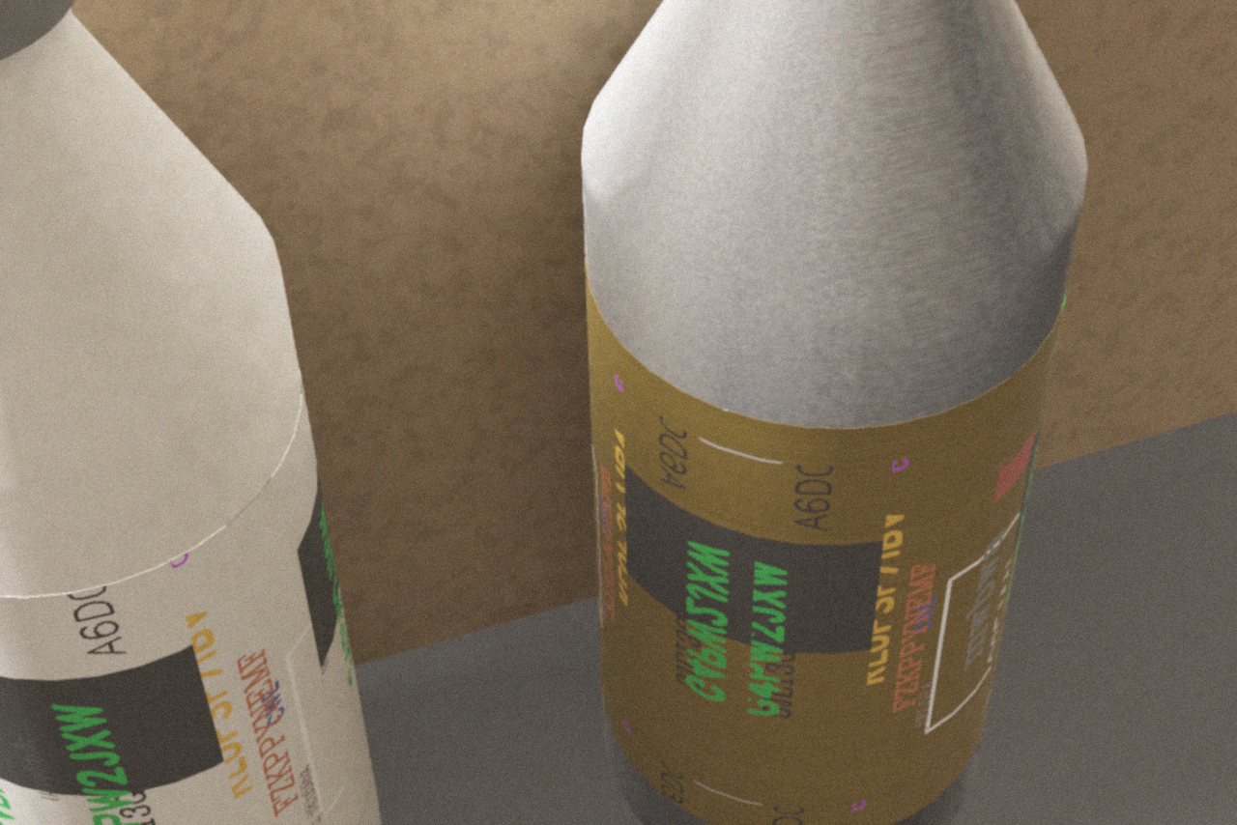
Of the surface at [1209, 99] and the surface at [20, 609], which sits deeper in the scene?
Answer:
surface at [1209, 99]
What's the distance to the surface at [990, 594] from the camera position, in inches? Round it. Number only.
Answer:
12
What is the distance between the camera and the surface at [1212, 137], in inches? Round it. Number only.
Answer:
14
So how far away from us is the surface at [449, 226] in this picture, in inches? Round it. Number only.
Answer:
13
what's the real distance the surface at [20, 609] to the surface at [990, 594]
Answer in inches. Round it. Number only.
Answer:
6
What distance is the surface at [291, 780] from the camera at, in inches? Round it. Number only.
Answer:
12
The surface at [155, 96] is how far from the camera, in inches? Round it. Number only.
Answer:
11
